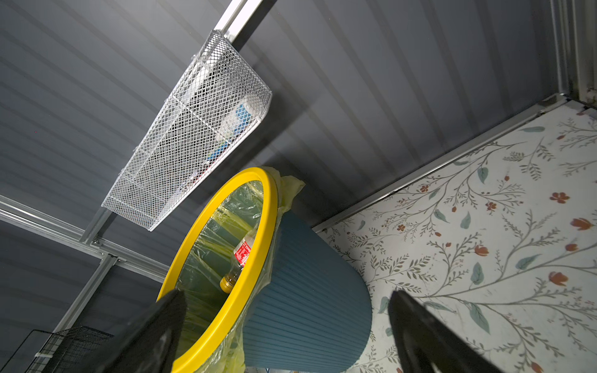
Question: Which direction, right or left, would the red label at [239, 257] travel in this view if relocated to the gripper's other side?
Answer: right

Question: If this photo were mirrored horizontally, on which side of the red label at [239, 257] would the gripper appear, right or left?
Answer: left

